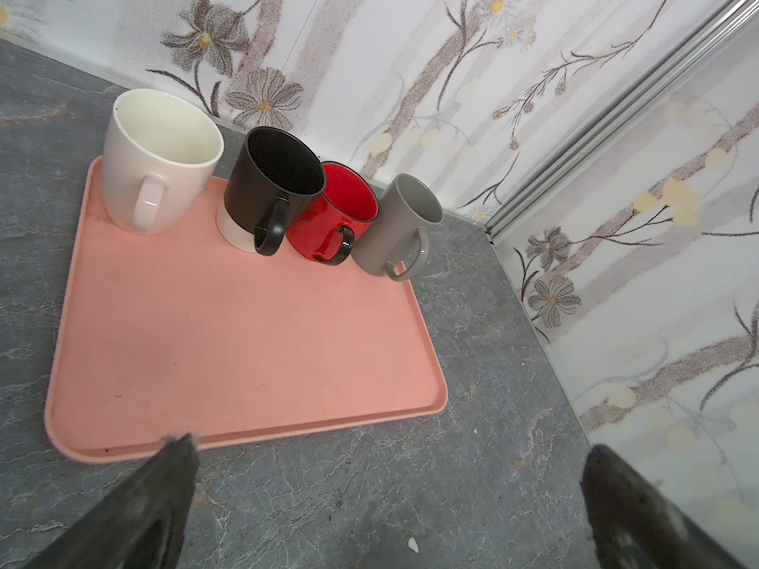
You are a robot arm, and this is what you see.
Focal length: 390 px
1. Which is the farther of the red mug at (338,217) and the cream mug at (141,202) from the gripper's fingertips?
the red mug
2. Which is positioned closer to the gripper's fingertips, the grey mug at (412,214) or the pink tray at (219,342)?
the pink tray
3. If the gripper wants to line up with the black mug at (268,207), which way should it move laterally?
left
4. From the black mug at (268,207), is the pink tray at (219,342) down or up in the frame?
down
